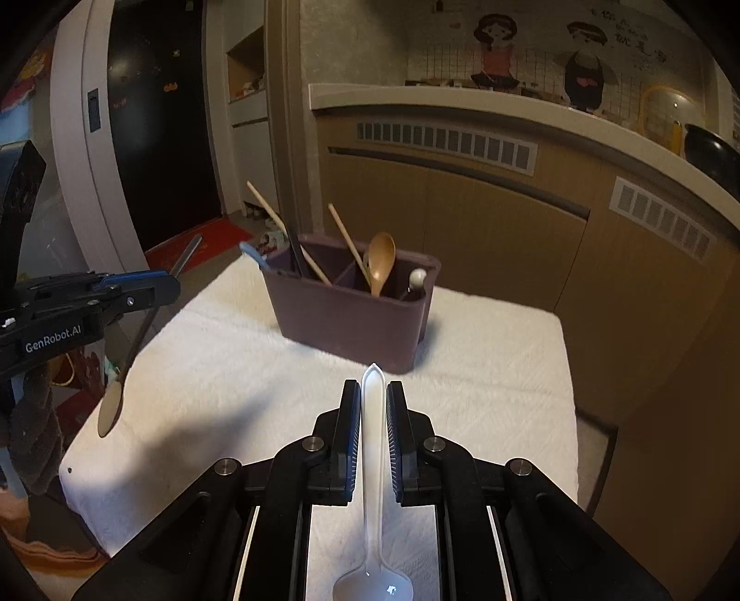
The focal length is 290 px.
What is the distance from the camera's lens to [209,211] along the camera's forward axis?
2037 mm

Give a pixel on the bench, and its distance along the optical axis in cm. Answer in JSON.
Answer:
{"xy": [231, 361], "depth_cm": 33.2}

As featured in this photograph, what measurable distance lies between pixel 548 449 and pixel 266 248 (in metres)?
1.66

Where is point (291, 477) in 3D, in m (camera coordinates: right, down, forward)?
(-0.020, 0.041, 0.061)

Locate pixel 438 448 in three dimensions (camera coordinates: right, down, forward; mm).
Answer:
(19, 38, 73)

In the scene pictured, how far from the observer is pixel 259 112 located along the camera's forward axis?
4.353 feet

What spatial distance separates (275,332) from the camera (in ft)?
1.22

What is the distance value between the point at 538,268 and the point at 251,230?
6.082 feet

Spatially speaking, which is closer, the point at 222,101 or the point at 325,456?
the point at 325,456

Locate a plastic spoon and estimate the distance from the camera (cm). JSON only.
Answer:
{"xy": [373, 438], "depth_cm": 12.0}

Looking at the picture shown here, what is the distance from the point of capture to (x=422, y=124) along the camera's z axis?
646mm

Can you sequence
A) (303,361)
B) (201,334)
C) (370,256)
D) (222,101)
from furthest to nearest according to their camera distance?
1. (222,101)
2. (201,334)
3. (303,361)
4. (370,256)

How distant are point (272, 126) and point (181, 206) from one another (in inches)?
59.39

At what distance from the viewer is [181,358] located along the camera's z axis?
0.33 m

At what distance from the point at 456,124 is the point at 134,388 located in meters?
0.85

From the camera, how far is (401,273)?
0.32 metres

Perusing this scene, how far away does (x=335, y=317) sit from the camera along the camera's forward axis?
29.7 centimetres

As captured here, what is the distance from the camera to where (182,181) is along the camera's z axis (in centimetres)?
172.3

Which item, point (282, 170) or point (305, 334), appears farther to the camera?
point (282, 170)
